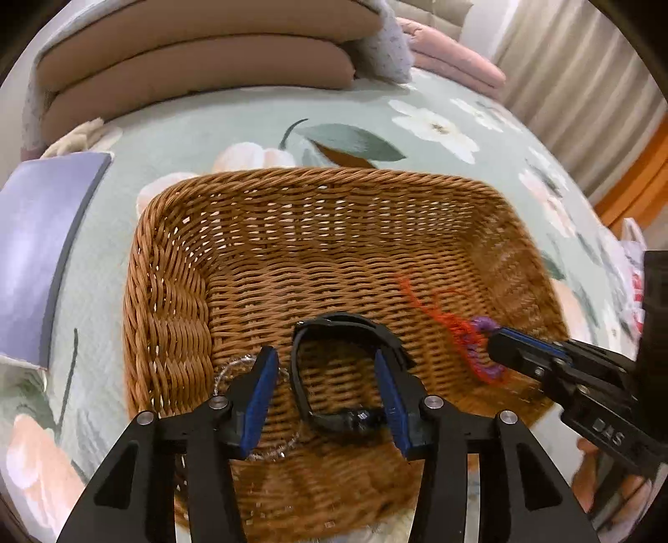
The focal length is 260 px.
The estimated depth of pixel (413, 152) from the camera is 31 centimeters.
Pixel (191, 305) is at a depth of 13 centimeters.
A string stretched from pixel (191, 305) to pixel (413, 152) would measure 33 centimeters.
The range from the camera to pixel (167, 286) is 12 centimeters.
